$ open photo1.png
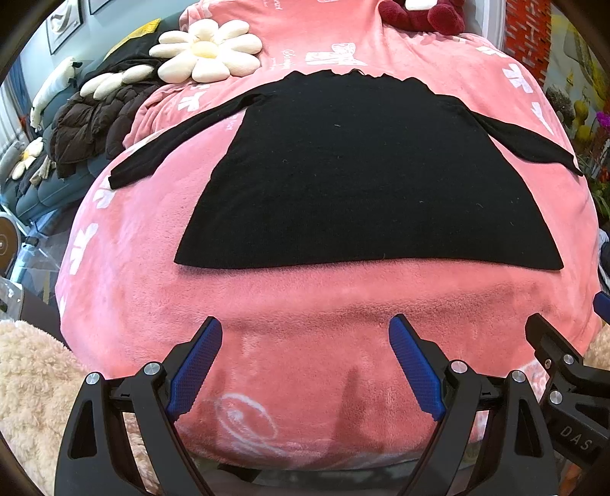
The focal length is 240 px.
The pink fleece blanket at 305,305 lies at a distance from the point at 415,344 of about 9.0 cm.
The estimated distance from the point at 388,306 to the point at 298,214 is 10.0 cm.
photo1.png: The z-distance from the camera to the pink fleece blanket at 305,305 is 16.3 cm.
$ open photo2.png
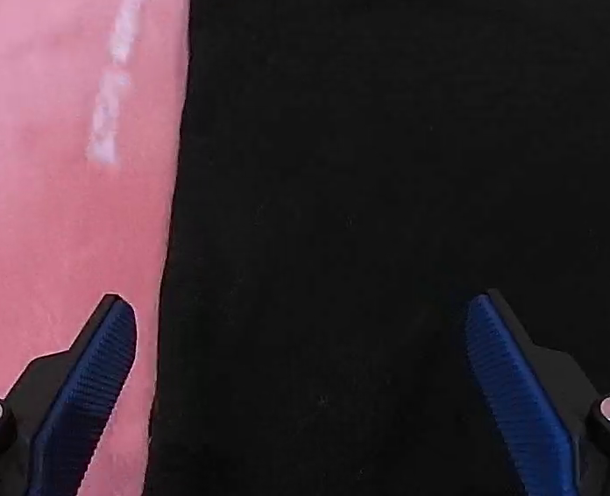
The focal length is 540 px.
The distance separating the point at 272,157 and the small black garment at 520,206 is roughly 8.1 cm.
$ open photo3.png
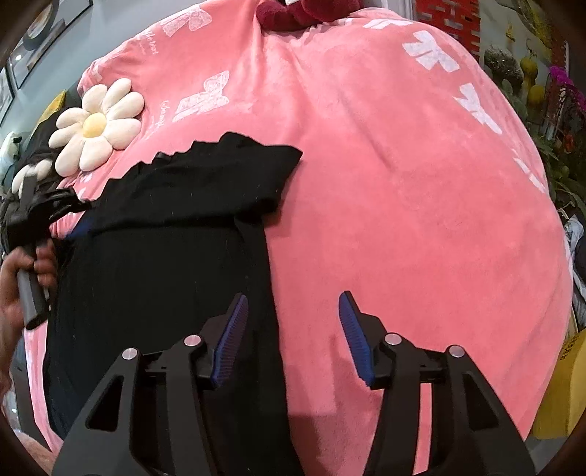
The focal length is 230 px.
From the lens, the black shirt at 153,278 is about 18.0 cm away.
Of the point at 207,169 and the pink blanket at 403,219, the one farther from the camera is the point at 207,169.
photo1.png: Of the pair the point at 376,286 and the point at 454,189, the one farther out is the point at 454,189.
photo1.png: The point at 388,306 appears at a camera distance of 15.6 cm.
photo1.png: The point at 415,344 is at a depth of 8.4 cm.
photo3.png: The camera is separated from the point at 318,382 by 13.6 cm.
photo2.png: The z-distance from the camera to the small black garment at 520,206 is 16.3 cm.
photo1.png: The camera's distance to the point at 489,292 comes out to 15.0 cm.
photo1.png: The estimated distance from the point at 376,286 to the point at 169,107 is 80.6 cm.
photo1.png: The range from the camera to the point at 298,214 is 19.1 cm.
